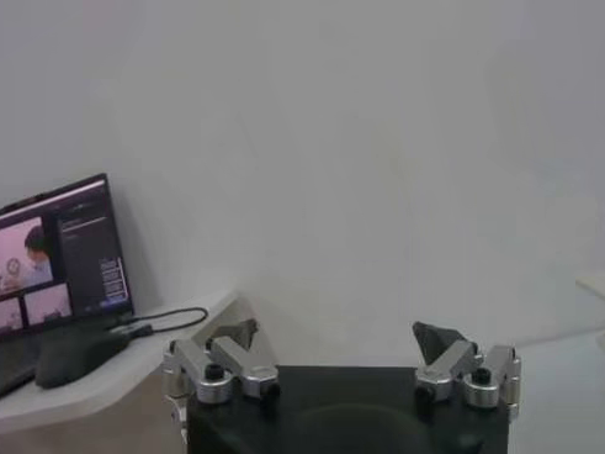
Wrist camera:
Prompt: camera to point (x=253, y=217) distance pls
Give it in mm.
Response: 697 millimetres

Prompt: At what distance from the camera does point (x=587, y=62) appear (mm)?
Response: 567 millimetres

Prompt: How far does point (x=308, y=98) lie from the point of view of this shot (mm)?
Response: 663 millimetres

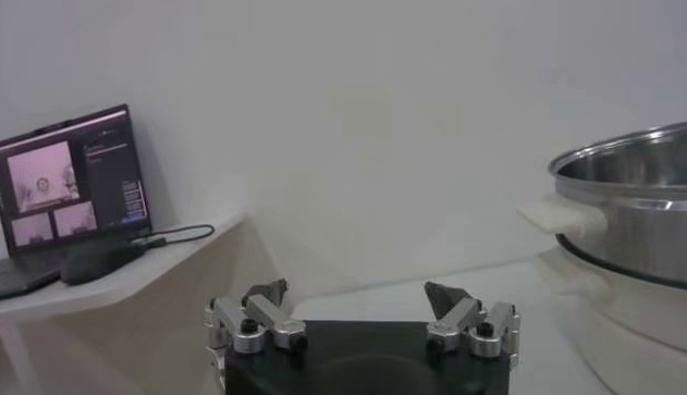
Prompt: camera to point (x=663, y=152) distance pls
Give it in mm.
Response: 409 millimetres

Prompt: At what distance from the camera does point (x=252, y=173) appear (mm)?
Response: 707 millimetres

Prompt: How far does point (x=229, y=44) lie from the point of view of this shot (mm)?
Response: 682 millimetres

